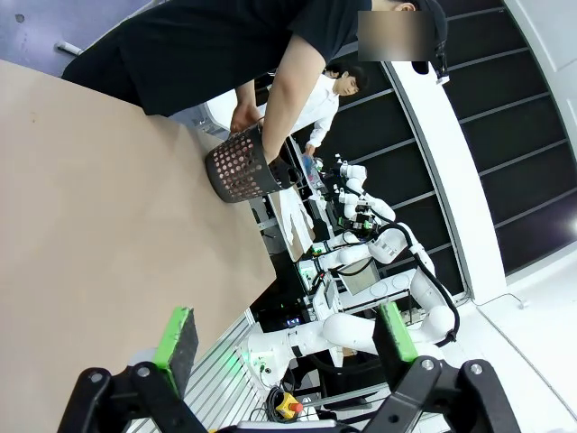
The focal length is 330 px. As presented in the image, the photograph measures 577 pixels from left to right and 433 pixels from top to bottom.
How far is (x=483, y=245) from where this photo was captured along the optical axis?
3.76m

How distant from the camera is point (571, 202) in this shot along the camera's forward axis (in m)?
3.36

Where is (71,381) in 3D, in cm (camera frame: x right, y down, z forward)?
(-27.7, 20.4, 31.9)

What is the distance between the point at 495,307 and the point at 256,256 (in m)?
3.81

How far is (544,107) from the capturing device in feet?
10.64

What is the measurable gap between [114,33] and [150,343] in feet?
2.44

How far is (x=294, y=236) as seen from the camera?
224.0cm

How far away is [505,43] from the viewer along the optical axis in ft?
10.55

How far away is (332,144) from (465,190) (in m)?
1.86

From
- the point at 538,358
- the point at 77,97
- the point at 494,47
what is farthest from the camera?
the point at 494,47

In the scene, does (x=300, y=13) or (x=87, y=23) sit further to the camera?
(x=87, y=23)

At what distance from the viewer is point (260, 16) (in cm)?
65.7

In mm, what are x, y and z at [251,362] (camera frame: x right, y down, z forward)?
(-127, 487, 1063)

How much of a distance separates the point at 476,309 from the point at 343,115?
10.374 ft

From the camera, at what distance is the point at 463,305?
4.08 m

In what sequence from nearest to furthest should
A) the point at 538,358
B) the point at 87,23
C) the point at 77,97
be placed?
the point at 77,97 → the point at 87,23 → the point at 538,358

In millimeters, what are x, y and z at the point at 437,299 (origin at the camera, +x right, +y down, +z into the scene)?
(509, 262, 1013)

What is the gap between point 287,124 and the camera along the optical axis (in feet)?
2.73

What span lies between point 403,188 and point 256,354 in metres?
3.59

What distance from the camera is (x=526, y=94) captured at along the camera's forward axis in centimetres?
328.5

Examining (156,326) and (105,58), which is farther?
(105,58)

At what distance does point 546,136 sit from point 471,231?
5.725 ft

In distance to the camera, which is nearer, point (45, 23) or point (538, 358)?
point (45, 23)
